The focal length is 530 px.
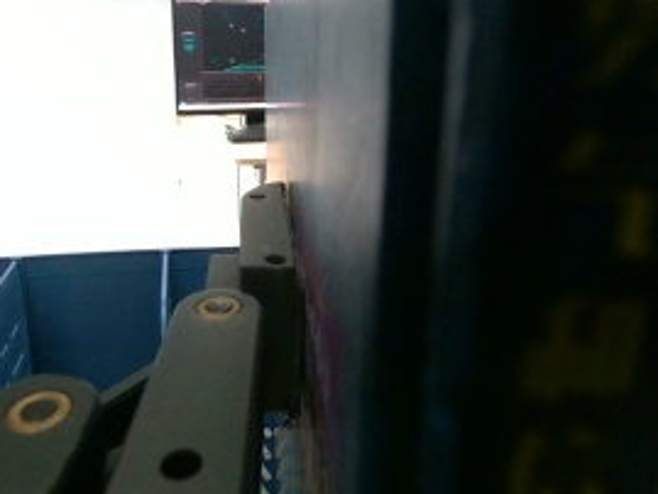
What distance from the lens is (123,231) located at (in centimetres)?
172.1

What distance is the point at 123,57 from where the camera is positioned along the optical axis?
1548 mm

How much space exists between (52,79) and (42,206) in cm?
38.3

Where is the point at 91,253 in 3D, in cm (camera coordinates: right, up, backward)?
(-13.6, -0.4, -29.2)

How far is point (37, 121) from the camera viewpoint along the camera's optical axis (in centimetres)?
147.2

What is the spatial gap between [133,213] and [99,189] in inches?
5.56

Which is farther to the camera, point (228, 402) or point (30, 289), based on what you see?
point (30, 289)

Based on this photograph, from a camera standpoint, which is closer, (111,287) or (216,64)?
(111,287)

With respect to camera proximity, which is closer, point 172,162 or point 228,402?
point 228,402

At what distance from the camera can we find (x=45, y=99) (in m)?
1.47

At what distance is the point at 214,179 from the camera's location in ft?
6.08

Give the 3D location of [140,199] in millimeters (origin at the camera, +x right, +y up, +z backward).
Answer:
(-631, 159, -1718)

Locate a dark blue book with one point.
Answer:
(544, 248)

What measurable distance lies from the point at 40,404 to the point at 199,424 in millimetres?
20

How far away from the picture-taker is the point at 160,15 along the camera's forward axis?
1574 millimetres

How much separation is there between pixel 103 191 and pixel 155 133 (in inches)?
9.91

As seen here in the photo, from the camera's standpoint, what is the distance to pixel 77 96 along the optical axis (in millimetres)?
1509

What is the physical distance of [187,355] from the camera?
0.231 ft
